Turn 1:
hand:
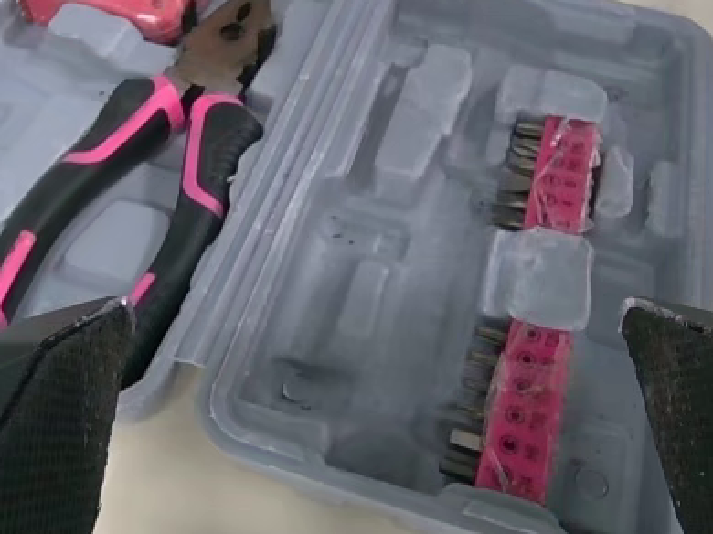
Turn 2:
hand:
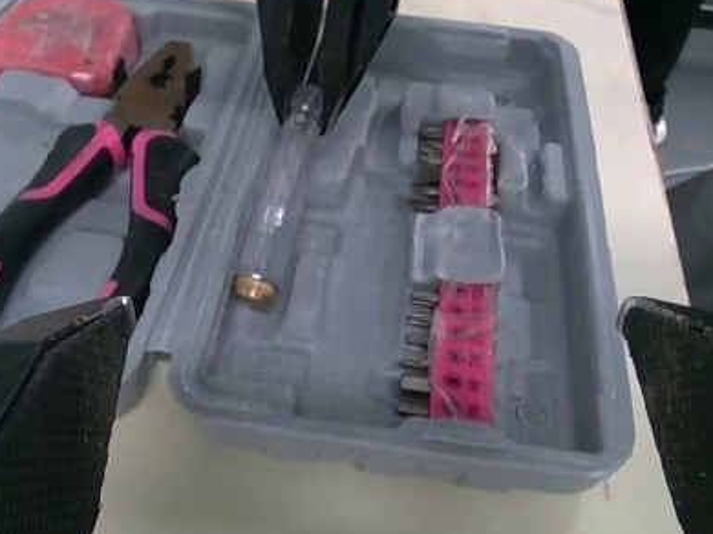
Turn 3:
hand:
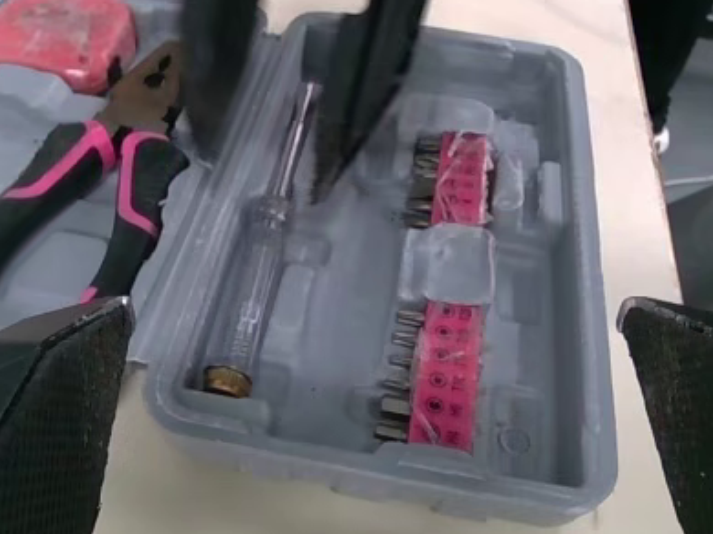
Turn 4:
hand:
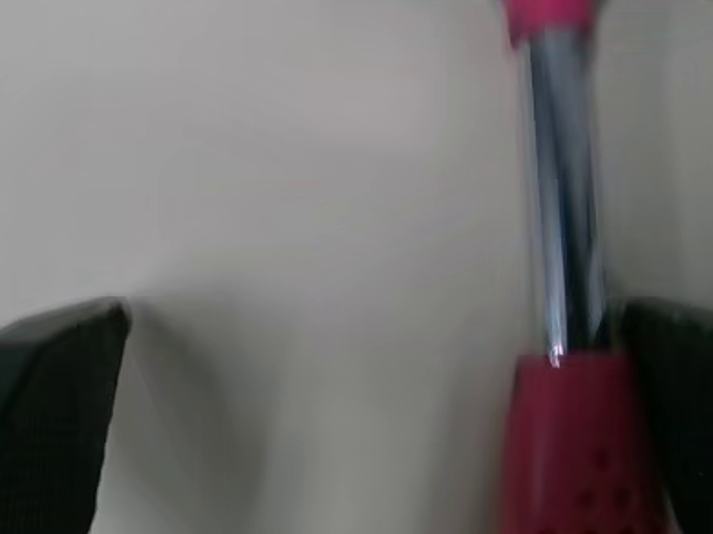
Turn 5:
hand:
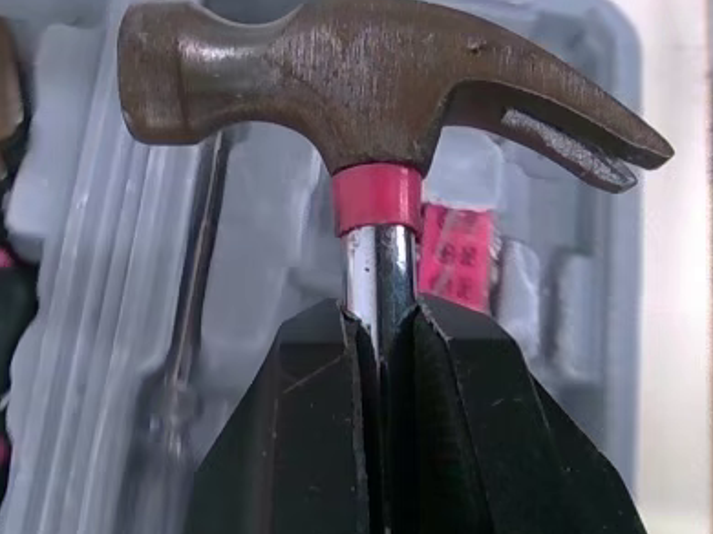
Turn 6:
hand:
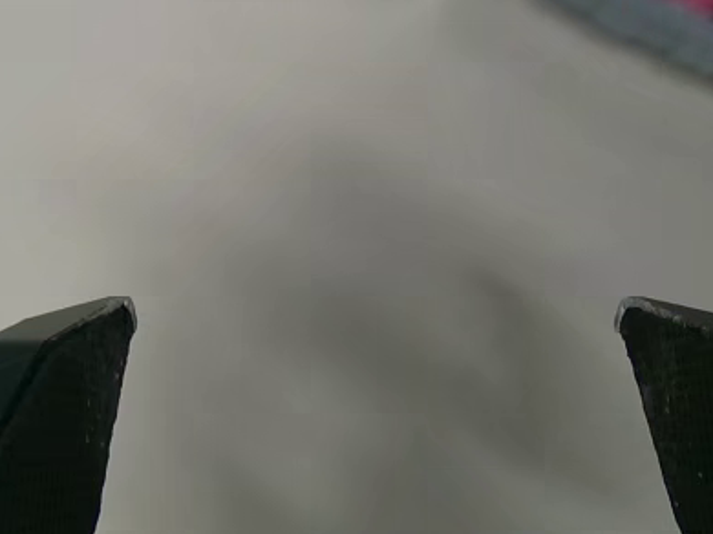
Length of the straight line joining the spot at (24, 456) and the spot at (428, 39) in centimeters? About 18.3 centimetres.
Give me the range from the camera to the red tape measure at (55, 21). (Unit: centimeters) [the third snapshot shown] About 27.9 centimetres.
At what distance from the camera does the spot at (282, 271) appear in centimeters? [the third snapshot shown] About 22.2 centimetres.
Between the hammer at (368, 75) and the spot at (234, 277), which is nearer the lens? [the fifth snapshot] The hammer at (368, 75).
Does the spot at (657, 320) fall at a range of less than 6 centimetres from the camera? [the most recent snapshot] Nope.
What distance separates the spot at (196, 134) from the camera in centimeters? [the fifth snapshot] About 10.3 centimetres.
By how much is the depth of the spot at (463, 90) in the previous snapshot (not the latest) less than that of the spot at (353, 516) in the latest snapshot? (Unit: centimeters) 4.4 centimetres.
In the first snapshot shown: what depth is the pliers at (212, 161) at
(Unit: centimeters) About 21.4 centimetres.
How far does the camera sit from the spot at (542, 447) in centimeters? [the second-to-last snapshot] About 6.5 centimetres.
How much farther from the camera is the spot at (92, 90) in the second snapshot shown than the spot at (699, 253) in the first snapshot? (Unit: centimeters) 6.2 centimetres.
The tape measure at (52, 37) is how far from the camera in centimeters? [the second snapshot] About 27.9 centimetres.
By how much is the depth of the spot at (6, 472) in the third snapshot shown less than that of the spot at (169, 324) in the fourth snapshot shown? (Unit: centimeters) 4.0 centimetres.
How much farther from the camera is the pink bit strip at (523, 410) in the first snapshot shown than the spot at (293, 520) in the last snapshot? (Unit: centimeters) 4.0 centimetres.
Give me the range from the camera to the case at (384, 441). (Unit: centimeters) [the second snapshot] About 17.8 centimetres.
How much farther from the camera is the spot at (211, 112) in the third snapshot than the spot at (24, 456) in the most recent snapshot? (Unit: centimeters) 14.8 centimetres.
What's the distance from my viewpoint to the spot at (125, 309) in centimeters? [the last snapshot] About 9.6 centimetres.
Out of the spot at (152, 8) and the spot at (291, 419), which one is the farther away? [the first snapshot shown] The spot at (152, 8).
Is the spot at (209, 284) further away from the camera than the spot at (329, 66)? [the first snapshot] Nope.
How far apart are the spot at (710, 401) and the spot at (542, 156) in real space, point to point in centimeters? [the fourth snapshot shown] About 3.7 centimetres.
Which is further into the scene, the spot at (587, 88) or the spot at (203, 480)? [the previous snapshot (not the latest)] The spot at (587, 88).
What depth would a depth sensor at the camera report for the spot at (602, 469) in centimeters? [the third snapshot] About 18.1 centimetres.
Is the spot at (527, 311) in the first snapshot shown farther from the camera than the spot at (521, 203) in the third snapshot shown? Nope.
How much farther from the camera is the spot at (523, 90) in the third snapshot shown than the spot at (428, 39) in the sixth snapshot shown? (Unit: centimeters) 7.8 centimetres.
